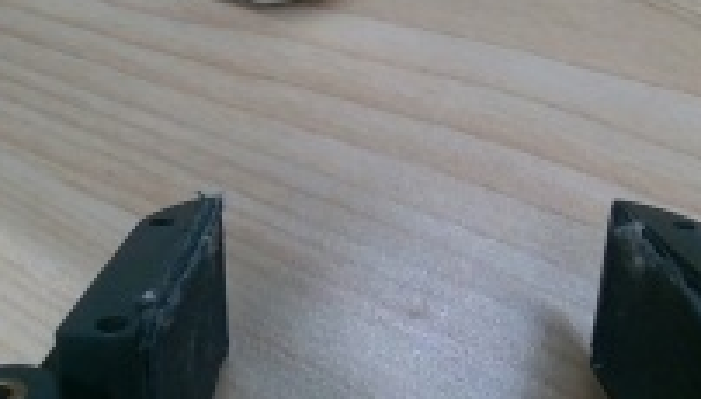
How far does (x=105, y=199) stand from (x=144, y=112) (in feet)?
0.059

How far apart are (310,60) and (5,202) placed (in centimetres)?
5.7

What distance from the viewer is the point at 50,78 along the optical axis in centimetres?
13.3

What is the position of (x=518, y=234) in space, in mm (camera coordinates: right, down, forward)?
(27, 6, 119)

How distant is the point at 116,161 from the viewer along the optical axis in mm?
124

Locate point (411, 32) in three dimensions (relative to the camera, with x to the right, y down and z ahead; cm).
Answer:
(1.1, -3.1, 14.1)

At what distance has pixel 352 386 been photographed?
0.345ft

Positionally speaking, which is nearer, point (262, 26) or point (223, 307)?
point (223, 307)

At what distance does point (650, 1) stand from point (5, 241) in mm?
125

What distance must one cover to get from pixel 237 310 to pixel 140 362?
0.045m

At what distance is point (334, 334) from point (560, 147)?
51 millimetres

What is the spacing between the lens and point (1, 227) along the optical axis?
0.117 m

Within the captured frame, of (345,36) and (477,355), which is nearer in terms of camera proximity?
(477,355)

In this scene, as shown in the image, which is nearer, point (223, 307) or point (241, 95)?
point (223, 307)

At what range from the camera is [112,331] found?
0.067 metres

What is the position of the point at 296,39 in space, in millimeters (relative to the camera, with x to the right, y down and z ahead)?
(-10, -29, 140)

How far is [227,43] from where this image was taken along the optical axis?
139 mm

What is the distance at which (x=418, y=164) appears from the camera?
0.126 metres

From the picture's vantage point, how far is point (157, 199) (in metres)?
0.121

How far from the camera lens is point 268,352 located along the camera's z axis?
108mm
